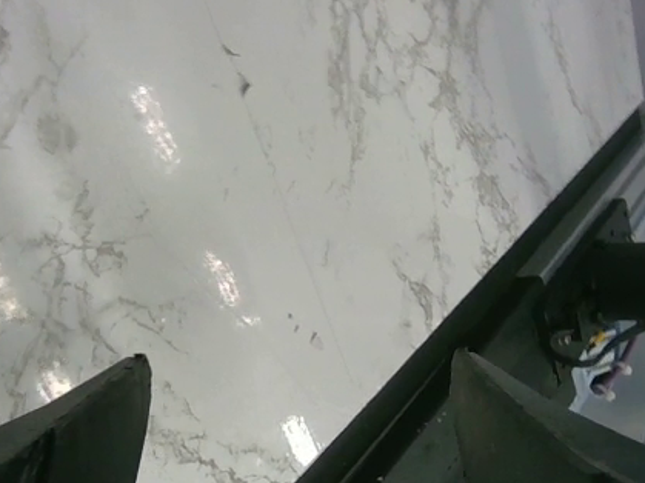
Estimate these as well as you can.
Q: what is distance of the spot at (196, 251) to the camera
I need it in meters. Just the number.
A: 0.225
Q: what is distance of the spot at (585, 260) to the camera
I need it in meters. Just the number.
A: 0.479
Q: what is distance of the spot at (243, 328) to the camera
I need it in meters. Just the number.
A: 0.240
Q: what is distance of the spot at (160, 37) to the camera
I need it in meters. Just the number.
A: 0.219
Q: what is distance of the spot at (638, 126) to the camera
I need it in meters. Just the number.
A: 0.664
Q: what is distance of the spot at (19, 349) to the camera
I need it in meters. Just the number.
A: 0.176
